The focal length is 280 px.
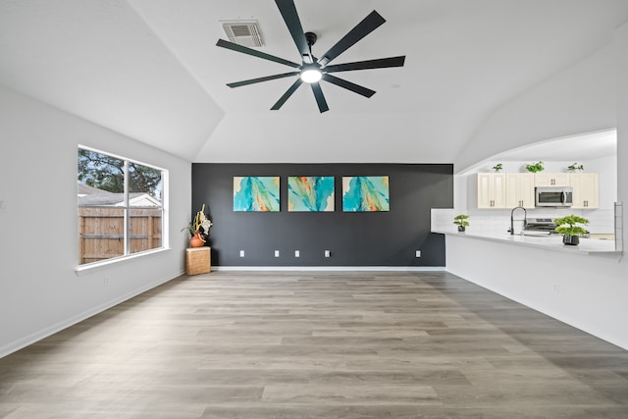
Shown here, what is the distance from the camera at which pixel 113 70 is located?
284cm

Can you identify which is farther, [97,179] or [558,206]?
[558,206]

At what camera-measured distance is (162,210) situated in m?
5.21

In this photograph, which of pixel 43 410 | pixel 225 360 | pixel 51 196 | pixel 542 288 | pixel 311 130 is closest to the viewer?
pixel 43 410

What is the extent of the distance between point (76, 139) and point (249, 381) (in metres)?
3.29

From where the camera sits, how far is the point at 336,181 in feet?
20.2

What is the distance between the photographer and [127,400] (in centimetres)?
187

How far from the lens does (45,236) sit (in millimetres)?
2840

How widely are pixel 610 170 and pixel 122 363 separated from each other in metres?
8.39

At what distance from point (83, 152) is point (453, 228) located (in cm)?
655

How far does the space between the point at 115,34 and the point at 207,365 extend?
9.92 ft

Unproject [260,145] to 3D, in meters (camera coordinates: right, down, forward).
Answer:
(-1.09, -1.30, 5.63)

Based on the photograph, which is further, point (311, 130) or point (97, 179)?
point (311, 130)

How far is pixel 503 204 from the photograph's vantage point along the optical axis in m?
5.51

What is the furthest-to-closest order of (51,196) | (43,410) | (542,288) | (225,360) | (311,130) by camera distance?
(311,130) > (542,288) > (51,196) > (225,360) > (43,410)

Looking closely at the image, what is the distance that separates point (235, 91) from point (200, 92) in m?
0.47

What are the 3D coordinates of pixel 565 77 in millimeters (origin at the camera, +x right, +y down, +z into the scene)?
(2912, -1532, 3201)

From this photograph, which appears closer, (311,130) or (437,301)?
(437,301)

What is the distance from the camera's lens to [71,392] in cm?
196

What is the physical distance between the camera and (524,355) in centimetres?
243

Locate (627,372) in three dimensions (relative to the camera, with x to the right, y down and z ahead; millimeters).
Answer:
(2458, 1277, 2170)

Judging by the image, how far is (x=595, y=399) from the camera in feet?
6.11

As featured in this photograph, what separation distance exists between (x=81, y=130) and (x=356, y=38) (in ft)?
10.9
